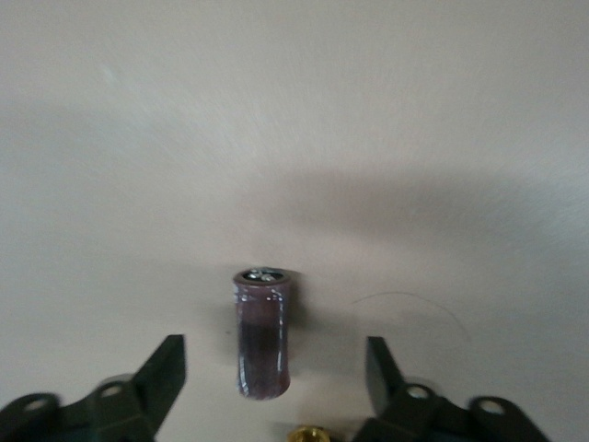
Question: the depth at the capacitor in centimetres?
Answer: ~18 cm

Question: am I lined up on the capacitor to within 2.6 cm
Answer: yes

